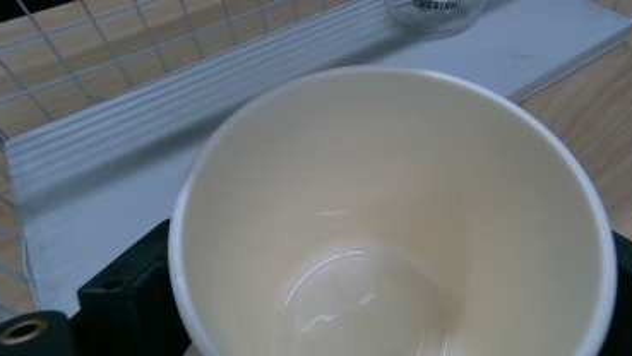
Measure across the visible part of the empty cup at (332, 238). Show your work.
True span ≈ 8.1 cm
Edge pixels: (170, 238), (612, 238)
Apparent span = 612 - 170 = 442 px
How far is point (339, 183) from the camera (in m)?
0.11
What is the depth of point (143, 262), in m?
0.07
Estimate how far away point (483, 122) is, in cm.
8.8
